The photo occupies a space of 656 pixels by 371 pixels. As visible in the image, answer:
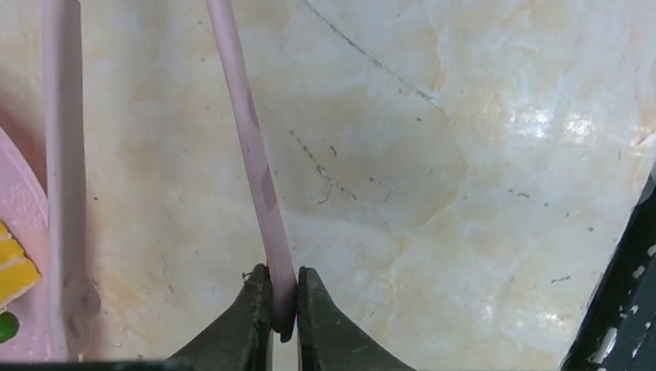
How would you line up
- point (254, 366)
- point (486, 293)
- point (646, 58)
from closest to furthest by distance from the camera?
point (254, 366) → point (646, 58) → point (486, 293)

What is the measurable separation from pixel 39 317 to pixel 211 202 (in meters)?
0.108

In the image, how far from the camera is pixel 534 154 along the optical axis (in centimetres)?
15.2

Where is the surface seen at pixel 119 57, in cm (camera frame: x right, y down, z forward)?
(-7.5, -4.6, 16.9)

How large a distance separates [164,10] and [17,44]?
0.065 m

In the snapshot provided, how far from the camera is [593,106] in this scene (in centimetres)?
14.5

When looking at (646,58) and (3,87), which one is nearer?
(646,58)

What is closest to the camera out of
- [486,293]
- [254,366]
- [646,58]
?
[254,366]

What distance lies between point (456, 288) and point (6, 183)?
184 millimetres

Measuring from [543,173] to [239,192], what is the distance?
10.1 centimetres

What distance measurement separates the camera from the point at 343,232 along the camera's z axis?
172 mm

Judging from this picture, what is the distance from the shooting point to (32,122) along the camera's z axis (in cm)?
18.5

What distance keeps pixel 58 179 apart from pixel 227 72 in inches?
2.54

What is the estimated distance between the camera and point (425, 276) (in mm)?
170

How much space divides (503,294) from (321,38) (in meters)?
0.104

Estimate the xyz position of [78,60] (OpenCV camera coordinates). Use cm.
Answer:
(-7.8, -3.9, 14.6)

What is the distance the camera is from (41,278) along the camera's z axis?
0.654ft

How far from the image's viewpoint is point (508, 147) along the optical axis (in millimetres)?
152

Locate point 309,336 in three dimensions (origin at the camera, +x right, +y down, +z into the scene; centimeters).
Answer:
(-0.4, 2.9, 9.1)

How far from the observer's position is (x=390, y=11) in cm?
14.8

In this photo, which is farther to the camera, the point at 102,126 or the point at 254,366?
the point at 102,126

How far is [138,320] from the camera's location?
8.06 inches

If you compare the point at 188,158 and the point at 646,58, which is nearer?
the point at 646,58
